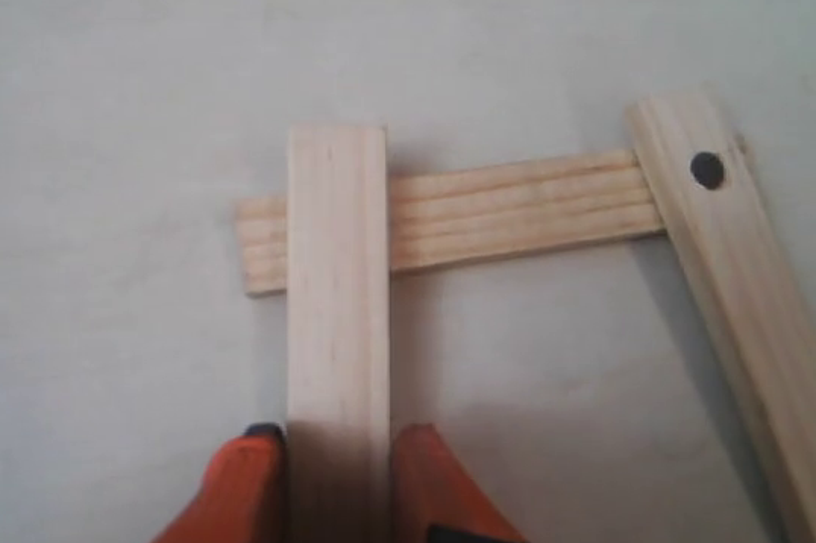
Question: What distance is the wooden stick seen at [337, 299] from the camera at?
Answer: Maybe 12.3 cm.

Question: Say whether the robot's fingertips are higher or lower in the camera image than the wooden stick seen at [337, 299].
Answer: The robot's fingertips are lower in the camera image.

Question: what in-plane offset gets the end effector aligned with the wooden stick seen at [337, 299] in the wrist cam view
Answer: 0.1 cm left and 2.6 cm up, roughly.

